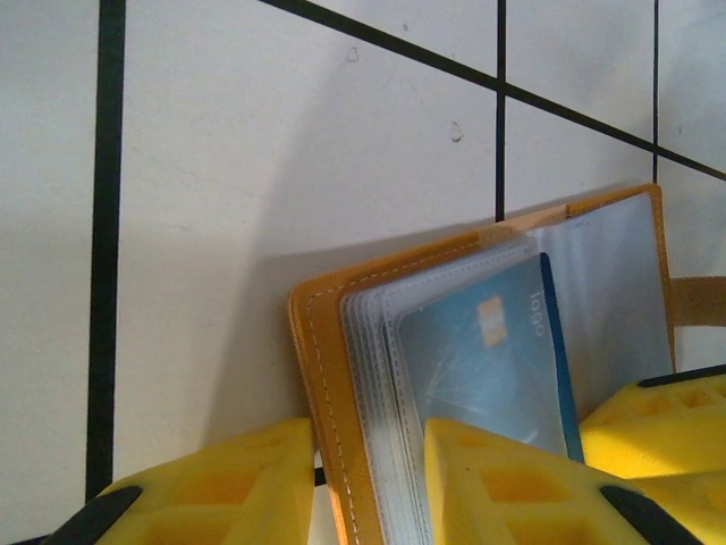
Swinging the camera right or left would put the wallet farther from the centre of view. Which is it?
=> left
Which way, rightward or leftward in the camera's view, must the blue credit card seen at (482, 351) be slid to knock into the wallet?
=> rightward
